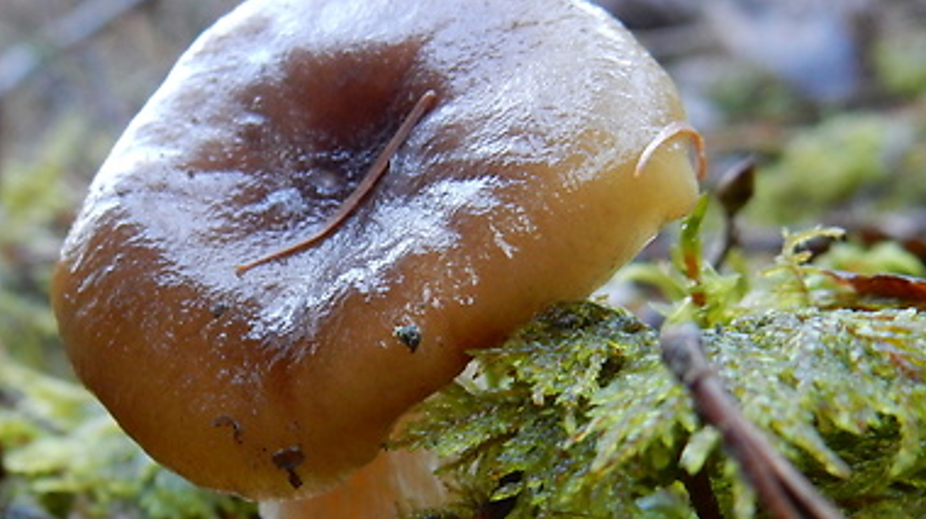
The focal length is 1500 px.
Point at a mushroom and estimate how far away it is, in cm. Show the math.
Position in the image: (356, 227)
Opposite edges: (132, 432), (595, 8)
Apparent span = √((595 − 132)² + (432 − 8)²) = 628 px
Physical span ≈ 4.3 cm
Depth = focal length × physical span / apparent span = 1500 × 4.3 / 628 = 10.3 cm
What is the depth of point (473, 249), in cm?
9.6
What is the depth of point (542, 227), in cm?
9.6
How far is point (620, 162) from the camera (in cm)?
9.8
